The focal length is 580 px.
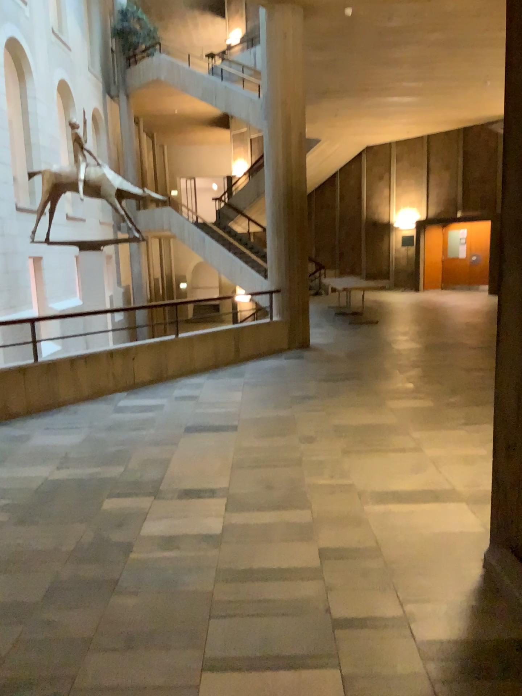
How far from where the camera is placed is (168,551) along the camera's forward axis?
2.94 m

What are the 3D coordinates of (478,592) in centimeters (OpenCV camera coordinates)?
(93, 107, 250)

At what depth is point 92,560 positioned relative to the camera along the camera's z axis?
9.47 ft

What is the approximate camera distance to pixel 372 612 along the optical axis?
7.89ft

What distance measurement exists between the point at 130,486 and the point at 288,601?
161 centimetres

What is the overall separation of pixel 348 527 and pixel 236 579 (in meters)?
0.75

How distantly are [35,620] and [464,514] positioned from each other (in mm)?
2250

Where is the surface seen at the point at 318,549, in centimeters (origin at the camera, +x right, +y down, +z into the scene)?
(28, 102, 291)

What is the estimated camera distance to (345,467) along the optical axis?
3980mm

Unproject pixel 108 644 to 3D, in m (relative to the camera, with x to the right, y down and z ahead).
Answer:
(-0.60, 1.16, 2.26)

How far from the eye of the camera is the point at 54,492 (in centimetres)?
371

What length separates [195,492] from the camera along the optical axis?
3.65 m

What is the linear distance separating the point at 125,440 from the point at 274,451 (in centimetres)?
125

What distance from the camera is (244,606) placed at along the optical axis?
8.08 feet

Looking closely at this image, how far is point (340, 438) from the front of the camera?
460 centimetres

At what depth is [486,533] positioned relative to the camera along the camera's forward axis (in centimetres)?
296
